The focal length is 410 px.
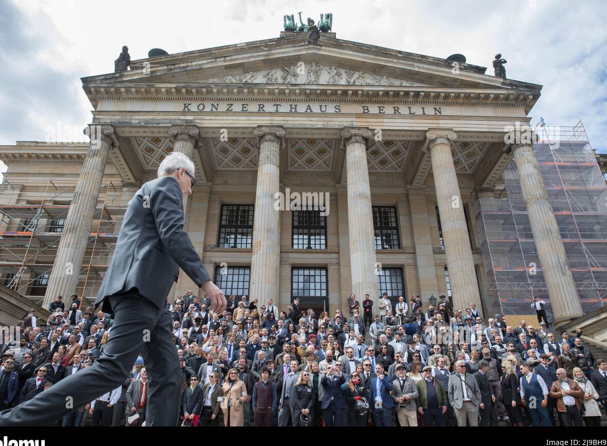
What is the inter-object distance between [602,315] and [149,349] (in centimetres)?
1847

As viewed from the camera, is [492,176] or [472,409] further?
[492,176]

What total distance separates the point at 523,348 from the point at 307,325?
713 cm

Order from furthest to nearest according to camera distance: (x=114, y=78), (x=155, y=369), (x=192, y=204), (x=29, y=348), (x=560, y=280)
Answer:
(x=192, y=204)
(x=114, y=78)
(x=560, y=280)
(x=29, y=348)
(x=155, y=369)

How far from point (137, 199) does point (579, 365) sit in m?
12.7

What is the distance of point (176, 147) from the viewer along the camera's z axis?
22.7m

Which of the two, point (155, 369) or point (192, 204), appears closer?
point (155, 369)

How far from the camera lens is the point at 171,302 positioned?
22.7 metres

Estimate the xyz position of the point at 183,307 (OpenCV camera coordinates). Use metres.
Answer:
(-5.18, 3.67, 17.81)

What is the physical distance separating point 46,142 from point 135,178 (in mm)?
8235

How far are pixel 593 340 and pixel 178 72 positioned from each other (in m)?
24.5

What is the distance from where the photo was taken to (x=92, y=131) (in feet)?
76.3

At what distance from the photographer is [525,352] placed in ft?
39.2

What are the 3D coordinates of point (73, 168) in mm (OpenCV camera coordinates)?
(-16995, -3997, 30553)

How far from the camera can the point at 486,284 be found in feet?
86.4

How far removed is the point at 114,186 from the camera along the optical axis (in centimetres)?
2854

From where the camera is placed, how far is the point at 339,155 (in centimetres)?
2730

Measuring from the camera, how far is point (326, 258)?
89.8ft

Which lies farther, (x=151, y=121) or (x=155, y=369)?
(x=151, y=121)

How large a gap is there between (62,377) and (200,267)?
932 cm

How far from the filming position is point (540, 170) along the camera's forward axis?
92.7ft

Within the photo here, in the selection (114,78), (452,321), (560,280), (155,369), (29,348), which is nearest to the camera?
(155,369)

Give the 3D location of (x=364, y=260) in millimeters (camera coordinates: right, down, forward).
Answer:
(3019, 1845, 20546)
